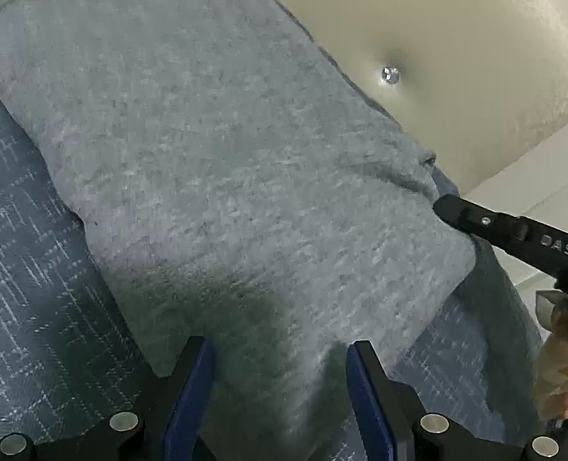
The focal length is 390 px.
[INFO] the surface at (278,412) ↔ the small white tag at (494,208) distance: Not in frame
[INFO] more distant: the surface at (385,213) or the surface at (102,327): The surface at (385,213)
